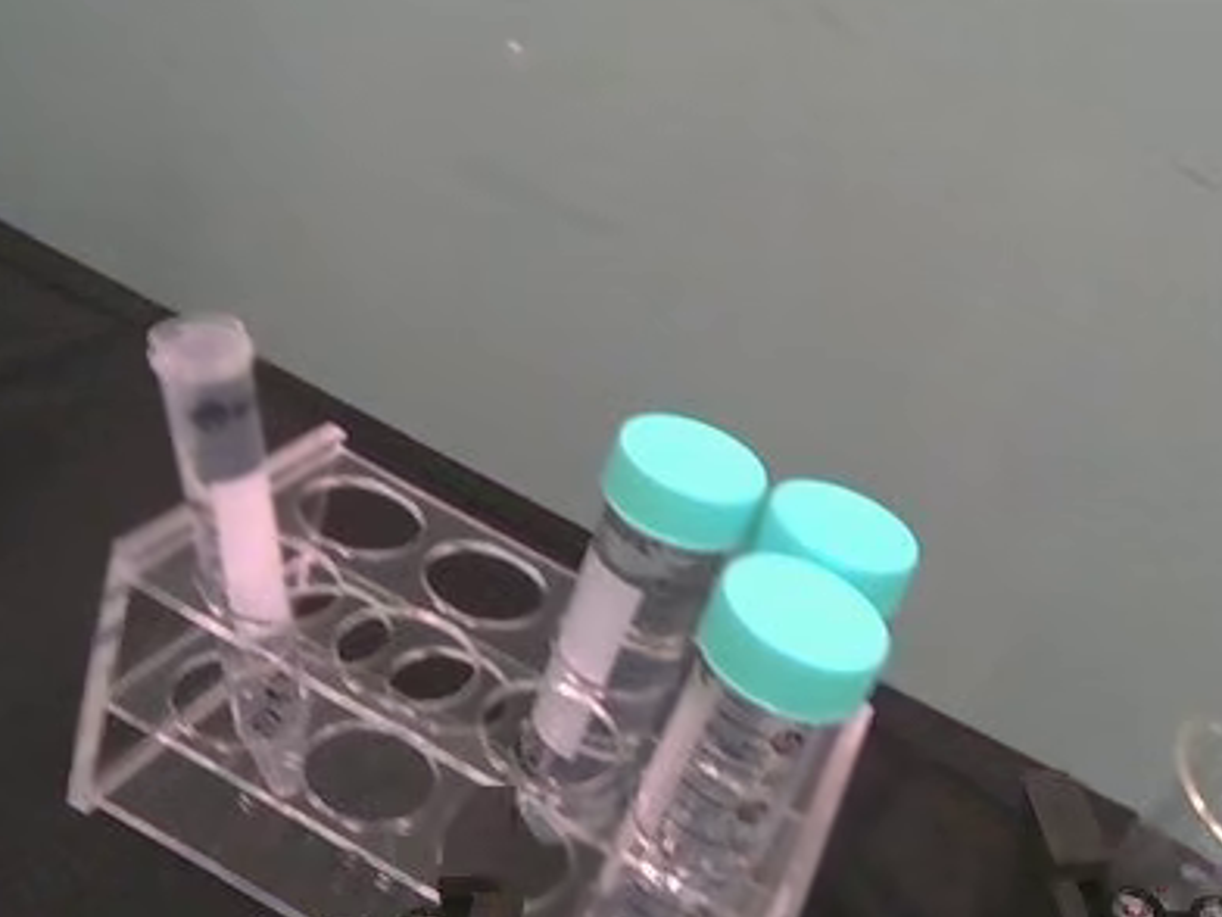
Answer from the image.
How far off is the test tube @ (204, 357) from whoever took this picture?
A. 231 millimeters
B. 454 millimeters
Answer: A. 231 millimeters
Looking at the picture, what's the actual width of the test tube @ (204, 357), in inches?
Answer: 0.6 inches.
